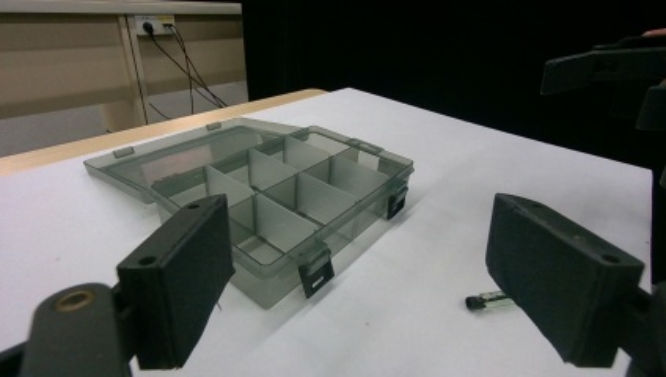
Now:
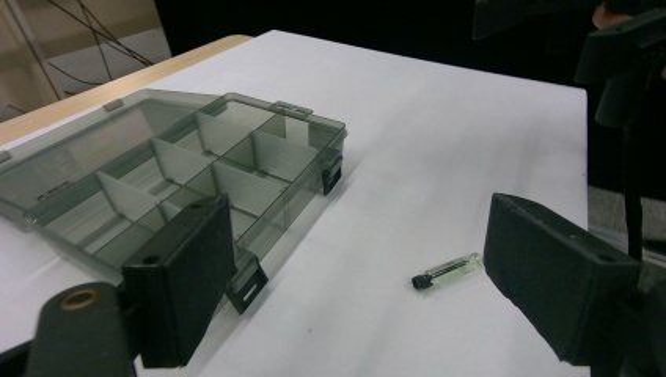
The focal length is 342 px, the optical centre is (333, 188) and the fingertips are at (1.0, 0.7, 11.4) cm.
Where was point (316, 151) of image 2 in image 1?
[387, 177]
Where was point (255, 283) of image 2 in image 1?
[322, 275]
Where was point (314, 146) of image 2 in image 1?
[386, 173]
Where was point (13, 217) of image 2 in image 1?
[134, 194]
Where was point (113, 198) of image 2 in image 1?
[213, 189]
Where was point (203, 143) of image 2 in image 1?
[287, 161]
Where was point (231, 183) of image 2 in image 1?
[310, 191]
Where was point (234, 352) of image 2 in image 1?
[299, 328]
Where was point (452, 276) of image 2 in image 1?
[505, 304]
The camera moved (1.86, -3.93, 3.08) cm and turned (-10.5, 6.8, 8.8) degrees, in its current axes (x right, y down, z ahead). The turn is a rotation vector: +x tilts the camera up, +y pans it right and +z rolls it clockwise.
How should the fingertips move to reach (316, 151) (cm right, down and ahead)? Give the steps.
Same point in image 1: (387, 177)
Lens distortion: small
Corrected for the turn = (387, 177) rotated by (10.5, -6.8, -8.8) degrees = (340, 109)
Shift in y = 109 − 151 = -42 px
Pixels from centre = 109 − 188 = -79 px
Depth = (focal length × move down − pixels from centre × move ahead) / shift = (342 × (-3.93) − (-79) × 3.08) / (-42) = (-1344.06 − (-243.32)) / (-42) = -1100.74 / (-42) = 26.2 cm
Right of the camera = (x − centre x) × depth / focal length = (316 − 333) × 26.2 / 342 = -1.3 cm
Down from the camera = (y − centre y) × depth / focal length = (151 − 188) × 26.2 / 342 = -2.8 cm
From the fingertips = (right, down, depth) − fingertips = (-1.3, -2.8, 26.2) − (1.0, 0.7, 11.4) = (-2.3, -3.5, 14.8) cm
Is that point where the fingertips would close? no
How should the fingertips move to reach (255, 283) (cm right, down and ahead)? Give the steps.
Same point in image 1: (322, 275)
Lens distortion: small
Corrected for the turn = (322, 275) rotated by (10.5, -6.8, -8.8) degrees = (290, 215)
Shift in y = 215 − 283 = -68 px
Pixels from centre = 215 − 188 = 27 px
Depth = (focal length × move down − pixels from centre × move ahead) / shift = (342 × (-3.93) − 27 × 3.08) / (-68) = (-1344.06 − 83.16) / (-68) = -1427.22 / (-68) = 21.0 cm
Right of the camera = (x − centre x) × depth / focal length = (255 − 333) × 21.0 / 342 = -4.8 cm
Down from the camera = (y − centre y) × depth / focal length = (283 − 188) × 21.0 / 342 = 5.8 cm
From the fingertips = (right, down, depth) − fingertips = (-4.8, 5.8, 21.0) − (1.0, 0.7, 11.4) = (-5.8, 5.1, 9.6) cm
Is that point where the fingertips would close? no
